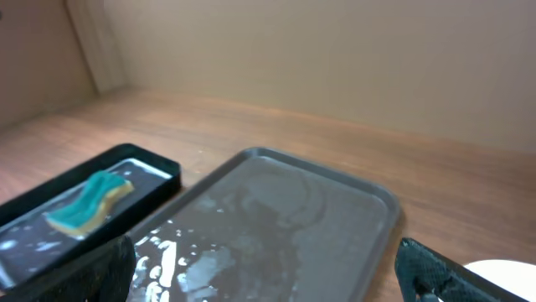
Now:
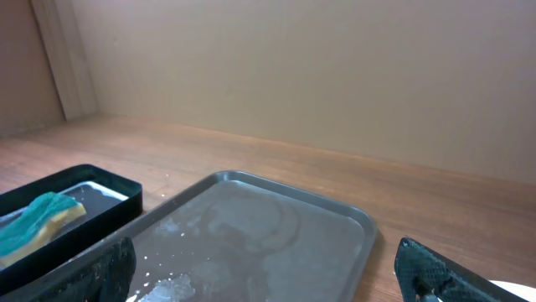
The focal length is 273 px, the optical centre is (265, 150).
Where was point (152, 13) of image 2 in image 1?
out of view
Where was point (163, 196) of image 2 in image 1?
[199, 173]
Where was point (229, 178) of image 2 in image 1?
[258, 154]
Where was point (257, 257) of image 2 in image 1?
[287, 232]
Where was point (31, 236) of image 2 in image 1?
[94, 210]
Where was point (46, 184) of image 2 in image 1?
[96, 162]
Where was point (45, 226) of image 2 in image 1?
[103, 202]
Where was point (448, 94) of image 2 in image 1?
[484, 68]
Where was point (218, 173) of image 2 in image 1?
[247, 149]
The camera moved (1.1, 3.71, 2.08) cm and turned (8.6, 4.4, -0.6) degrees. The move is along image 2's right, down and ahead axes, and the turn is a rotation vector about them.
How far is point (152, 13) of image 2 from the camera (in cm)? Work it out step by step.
Same point in image 1: out of view, so can't triangulate
Depth ≈ 71.9 cm
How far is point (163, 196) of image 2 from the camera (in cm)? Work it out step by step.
Same point in image 1: (199, 173)
Lens distortion: small
Without the rotation = (199, 173) rotated by (-8.6, -4.4, 0.6) degrees = (174, 215)
Parallax in y = 215 − 196 = 19 px
Pixels from centre = 215 − 150 = 65 px
Depth = (focal length × move down − pixels from centre × move ahead) / parallax = (273 × 3.71 − 65 × 2.08) / 19 = (1012.83 − 135.2) / 19 = 877.63 / 19 = 46.2 cm
